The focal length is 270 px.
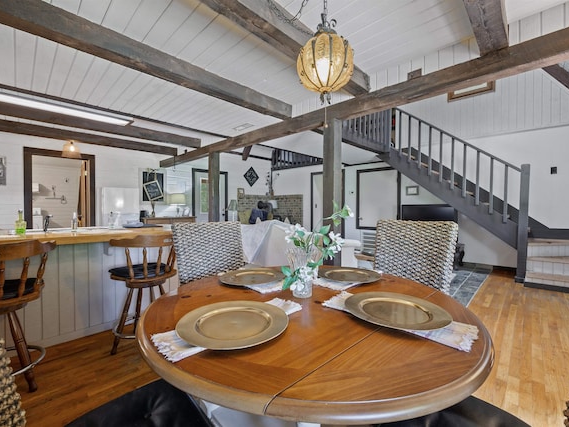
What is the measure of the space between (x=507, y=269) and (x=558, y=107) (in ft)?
9.12

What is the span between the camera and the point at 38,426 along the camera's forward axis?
1.37 metres

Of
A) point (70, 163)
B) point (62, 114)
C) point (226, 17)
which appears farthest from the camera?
point (70, 163)

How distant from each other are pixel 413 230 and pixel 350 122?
3085 mm

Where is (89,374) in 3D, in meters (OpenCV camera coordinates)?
(-1.28, 1.05, 1.80)

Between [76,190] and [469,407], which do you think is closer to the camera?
[469,407]

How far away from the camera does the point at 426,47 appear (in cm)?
232

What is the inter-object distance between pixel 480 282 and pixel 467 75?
3259mm

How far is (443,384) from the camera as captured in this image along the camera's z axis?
23.2 inches

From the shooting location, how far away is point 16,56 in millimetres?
2388

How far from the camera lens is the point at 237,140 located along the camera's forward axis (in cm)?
469

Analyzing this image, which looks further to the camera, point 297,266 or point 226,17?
point 226,17

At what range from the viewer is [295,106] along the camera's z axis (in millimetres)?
3640

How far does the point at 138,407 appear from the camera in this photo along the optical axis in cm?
87

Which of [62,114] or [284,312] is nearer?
[284,312]

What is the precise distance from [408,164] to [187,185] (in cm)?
499

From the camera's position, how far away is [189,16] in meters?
1.93

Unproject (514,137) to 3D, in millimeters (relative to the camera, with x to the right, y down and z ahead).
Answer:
(4085, -1352, 4855)

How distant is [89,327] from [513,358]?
339 centimetres

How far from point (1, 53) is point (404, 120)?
249 inches

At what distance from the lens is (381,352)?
718mm

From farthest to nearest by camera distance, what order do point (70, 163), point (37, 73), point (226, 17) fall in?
point (70, 163), point (37, 73), point (226, 17)

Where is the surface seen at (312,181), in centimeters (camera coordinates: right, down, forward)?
(78, -90, 766)
